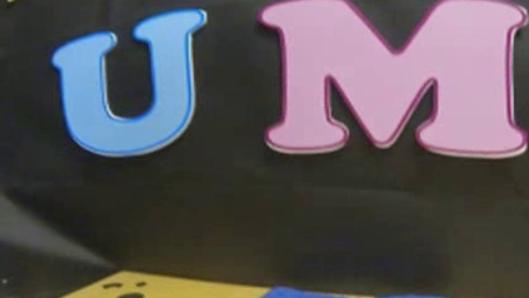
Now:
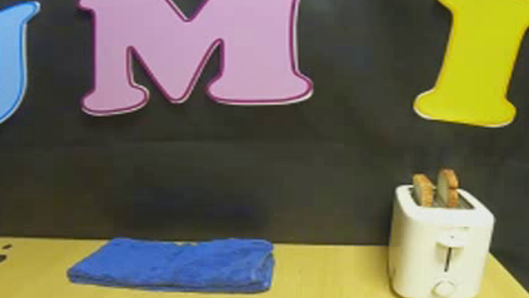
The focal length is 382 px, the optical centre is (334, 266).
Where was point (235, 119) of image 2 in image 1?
[432, 167]
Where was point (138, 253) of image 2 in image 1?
out of view
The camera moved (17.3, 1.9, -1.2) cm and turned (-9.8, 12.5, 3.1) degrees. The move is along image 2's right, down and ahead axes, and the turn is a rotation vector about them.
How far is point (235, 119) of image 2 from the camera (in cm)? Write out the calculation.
Match in image 1: (432, 167)
Lens distortion: too large to triangulate
Depth by eye ≈ 54.2 cm
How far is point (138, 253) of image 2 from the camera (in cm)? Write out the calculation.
Match in image 1: out of view, so can't triangulate
Depth by eye ≈ 64.8 cm
